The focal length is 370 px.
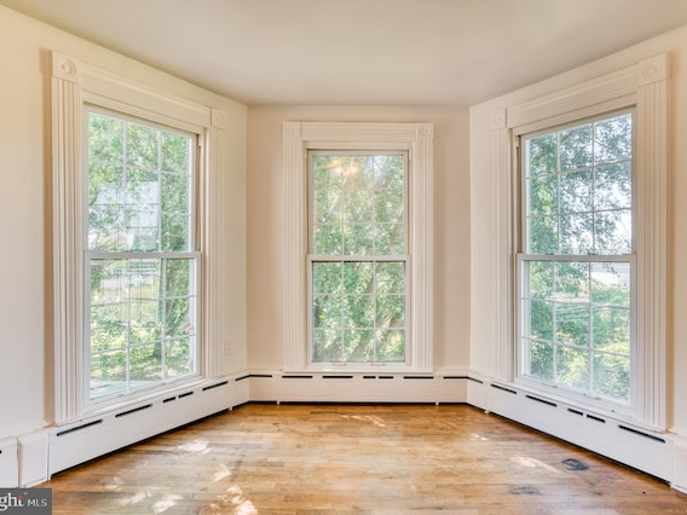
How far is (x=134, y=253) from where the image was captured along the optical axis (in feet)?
8.52

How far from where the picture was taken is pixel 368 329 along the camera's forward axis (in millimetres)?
3250

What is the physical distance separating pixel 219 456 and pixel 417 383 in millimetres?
1652

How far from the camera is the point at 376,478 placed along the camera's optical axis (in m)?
2.11

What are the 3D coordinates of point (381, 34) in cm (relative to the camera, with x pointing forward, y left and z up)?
(215, -23, 130)

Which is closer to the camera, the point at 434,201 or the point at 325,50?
the point at 325,50

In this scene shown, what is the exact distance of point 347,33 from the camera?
215cm

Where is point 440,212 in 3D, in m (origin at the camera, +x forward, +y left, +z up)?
(3.22, -0.86, 0.40)

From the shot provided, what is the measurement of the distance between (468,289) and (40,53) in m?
3.33

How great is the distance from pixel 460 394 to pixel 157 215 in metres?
2.85

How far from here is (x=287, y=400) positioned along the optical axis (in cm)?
325

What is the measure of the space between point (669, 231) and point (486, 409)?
1834 millimetres

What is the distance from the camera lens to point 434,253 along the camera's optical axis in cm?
322

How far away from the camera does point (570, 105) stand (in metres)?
2.51

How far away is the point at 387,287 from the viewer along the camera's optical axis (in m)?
3.26

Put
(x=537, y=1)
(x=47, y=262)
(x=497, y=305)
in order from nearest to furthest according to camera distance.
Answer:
1. (x=537, y=1)
2. (x=47, y=262)
3. (x=497, y=305)

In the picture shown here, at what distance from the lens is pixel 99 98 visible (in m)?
2.40

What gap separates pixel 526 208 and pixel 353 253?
4.78 ft

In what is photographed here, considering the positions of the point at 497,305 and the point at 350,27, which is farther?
the point at 497,305

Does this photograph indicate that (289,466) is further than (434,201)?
No

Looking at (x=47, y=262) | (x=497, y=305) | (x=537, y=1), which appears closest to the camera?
(x=537, y=1)

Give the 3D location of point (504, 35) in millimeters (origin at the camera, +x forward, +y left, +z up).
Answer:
(2150, -956, 1311)

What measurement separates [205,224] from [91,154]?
34.2 inches
